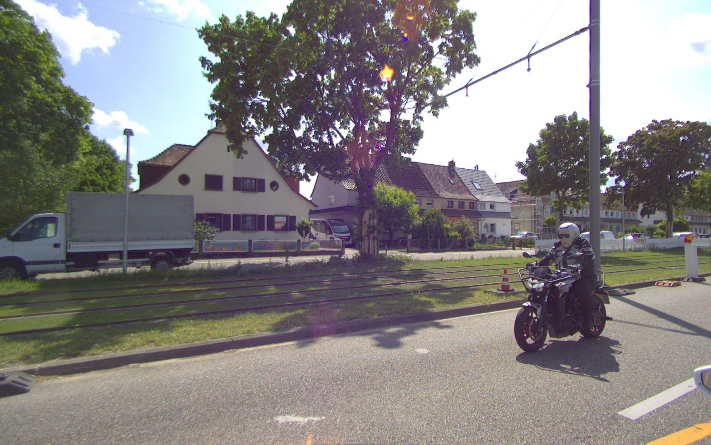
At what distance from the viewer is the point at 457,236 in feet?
107

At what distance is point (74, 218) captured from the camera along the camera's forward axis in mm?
11797

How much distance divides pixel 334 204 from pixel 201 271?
2742cm

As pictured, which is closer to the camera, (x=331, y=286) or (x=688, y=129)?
(x=331, y=286)

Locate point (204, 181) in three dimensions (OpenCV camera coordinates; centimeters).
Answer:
(-1125, -310, 2677)

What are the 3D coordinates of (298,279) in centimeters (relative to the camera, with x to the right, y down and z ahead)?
(-179, 157, 1100)

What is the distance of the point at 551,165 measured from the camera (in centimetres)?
2537

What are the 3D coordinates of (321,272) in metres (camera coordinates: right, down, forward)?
(-1.31, 1.64, 13.08)

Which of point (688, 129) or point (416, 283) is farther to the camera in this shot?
point (688, 129)

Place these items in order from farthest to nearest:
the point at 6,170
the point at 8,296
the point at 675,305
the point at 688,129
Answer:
the point at 688,129
the point at 6,170
the point at 8,296
the point at 675,305

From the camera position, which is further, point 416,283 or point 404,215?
point 404,215

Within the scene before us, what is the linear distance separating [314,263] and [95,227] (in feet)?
24.5

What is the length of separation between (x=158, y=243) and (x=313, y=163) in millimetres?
7345

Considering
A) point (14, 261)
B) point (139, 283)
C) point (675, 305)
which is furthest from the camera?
point (14, 261)

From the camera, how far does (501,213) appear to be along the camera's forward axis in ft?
161

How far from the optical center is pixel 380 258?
1675 centimetres

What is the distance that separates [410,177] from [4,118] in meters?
37.8

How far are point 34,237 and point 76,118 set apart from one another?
4.06m

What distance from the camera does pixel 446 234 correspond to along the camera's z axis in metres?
34.7

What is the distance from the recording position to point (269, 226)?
95.4 feet

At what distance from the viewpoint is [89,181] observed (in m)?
35.5

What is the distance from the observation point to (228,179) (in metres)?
27.7

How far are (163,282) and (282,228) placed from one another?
19438 millimetres
